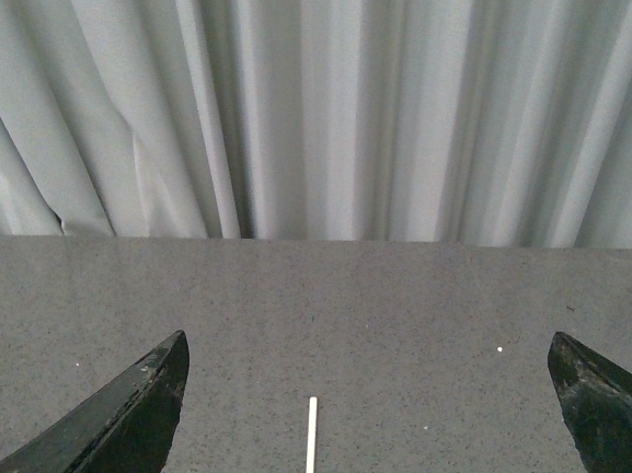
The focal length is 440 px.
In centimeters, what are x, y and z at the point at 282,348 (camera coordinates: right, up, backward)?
(-3.8, -12.7, -49.2)

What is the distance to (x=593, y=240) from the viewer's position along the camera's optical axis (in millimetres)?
701

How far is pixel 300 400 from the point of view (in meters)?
0.43

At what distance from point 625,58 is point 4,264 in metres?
0.89

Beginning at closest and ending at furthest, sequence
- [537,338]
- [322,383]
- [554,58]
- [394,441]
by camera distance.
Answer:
[394,441] → [322,383] → [537,338] → [554,58]

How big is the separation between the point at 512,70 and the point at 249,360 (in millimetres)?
511

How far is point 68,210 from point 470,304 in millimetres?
613

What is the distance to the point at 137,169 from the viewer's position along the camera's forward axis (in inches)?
25.96

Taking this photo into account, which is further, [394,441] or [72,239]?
[72,239]

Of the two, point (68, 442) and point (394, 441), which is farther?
point (394, 441)

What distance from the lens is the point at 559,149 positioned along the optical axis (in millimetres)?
648

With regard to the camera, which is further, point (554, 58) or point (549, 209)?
point (549, 209)

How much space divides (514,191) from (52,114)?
2.203 feet

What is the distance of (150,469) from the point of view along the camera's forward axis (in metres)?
0.08

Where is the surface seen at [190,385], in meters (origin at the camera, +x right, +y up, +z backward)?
(-0.129, -0.154, -0.447)

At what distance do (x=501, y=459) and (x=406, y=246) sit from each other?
36.1cm

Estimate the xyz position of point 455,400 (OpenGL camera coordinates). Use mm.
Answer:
(139, -164, -428)

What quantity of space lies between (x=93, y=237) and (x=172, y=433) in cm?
70.8

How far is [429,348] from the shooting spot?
48.9 cm

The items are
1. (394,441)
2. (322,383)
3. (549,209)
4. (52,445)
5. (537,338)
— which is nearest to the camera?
(52,445)

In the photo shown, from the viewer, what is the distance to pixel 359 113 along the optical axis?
60.7 cm

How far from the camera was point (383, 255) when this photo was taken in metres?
0.66

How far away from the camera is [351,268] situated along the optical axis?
63.3 cm
